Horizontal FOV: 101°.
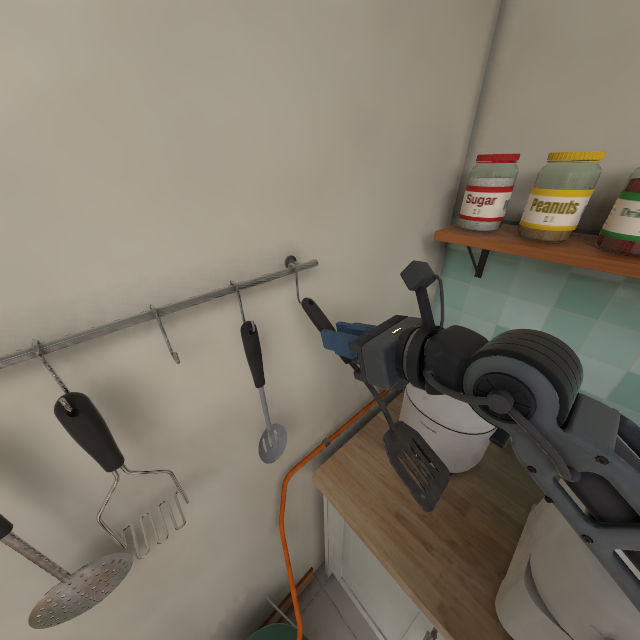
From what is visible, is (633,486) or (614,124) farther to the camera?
(614,124)

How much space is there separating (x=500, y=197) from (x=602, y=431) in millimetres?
574

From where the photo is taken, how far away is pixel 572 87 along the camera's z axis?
537 mm

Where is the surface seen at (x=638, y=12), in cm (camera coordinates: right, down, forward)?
(55.4, -53.5, 45.5)

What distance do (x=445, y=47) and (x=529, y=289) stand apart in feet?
1.942

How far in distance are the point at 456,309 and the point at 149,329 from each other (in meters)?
0.881

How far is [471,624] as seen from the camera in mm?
489

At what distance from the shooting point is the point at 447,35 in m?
0.498

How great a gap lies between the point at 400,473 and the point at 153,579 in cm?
57.2

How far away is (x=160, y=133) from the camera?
0.275 meters

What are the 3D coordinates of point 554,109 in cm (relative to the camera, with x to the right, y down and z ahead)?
(50.8, -45.6, 56.6)

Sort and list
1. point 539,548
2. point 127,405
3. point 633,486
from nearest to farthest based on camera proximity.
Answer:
1. point 633,486
2. point 127,405
3. point 539,548

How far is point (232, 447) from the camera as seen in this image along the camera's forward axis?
1.741 ft

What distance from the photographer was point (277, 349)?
0.511 meters

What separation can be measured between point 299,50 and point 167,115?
0.645 ft

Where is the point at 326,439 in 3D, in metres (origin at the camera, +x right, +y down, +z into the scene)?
(0.019, 0.357, 0.781)

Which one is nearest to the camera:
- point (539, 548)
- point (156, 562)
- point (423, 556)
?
point (539, 548)

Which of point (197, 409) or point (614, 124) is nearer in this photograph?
point (197, 409)

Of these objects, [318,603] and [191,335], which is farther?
[318,603]

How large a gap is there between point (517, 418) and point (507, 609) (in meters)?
0.539

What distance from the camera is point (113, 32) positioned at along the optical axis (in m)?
0.229

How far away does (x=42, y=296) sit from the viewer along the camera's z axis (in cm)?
26.1

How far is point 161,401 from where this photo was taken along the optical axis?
38.9 centimetres
